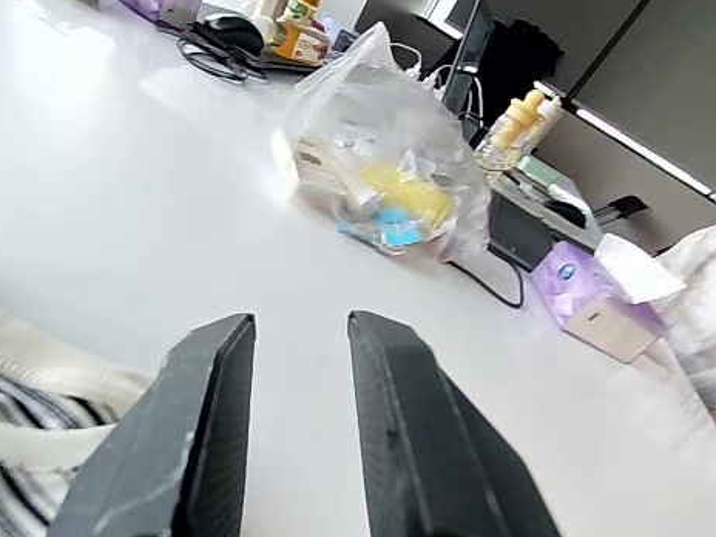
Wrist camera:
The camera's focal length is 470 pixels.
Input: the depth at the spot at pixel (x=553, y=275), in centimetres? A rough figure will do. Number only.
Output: 62
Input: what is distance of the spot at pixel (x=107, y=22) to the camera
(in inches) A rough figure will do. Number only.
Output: 24
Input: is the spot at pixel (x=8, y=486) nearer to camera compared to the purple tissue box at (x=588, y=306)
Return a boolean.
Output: True
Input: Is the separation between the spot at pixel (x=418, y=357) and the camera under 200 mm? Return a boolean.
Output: True
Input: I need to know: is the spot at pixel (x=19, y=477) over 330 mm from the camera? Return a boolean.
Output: False
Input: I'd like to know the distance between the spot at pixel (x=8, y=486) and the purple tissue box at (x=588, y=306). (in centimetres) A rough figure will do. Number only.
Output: 55
